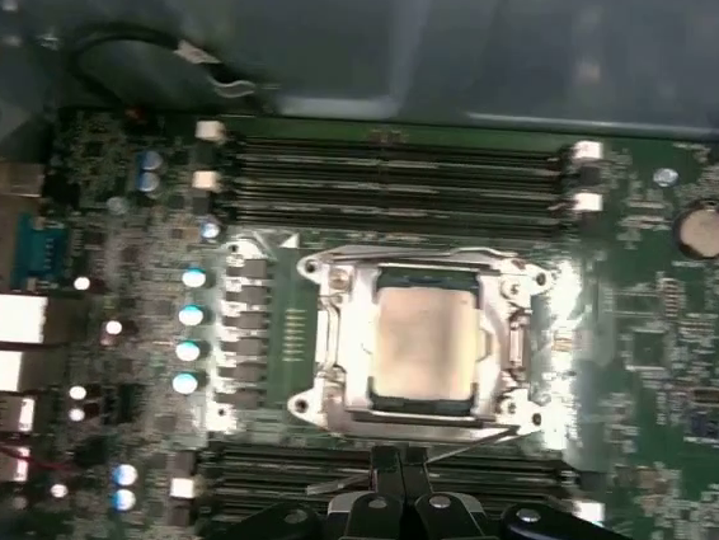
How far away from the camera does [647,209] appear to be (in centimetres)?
20.8

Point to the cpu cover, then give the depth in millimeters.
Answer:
(422,273), 202 millimeters

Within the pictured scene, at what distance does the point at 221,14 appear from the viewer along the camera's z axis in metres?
0.151

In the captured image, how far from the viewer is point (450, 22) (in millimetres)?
145

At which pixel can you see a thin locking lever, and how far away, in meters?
(470, 442), 0.196 meters

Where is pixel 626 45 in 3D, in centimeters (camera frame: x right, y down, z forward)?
(8.0, -6.7, 14.9)

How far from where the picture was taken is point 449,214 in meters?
0.207

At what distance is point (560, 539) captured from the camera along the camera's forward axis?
9.9cm

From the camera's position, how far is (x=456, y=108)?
0.201 meters

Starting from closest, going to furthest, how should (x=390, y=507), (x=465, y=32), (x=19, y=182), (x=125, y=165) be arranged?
(x=390, y=507) → (x=465, y=32) → (x=19, y=182) → (x=125, y=165)

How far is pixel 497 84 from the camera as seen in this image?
180 mm

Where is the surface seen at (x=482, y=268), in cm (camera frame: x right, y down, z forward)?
(4.9, 0.0, 20.2)

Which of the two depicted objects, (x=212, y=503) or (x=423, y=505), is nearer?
(x=423, y=505)

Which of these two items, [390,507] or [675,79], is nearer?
[390,507]

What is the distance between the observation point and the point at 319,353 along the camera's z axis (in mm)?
199

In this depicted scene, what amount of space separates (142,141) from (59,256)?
0.190ft

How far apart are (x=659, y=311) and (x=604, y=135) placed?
77 millimetres

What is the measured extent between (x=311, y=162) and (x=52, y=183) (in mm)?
100

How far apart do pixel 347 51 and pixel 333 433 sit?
0.462 ft
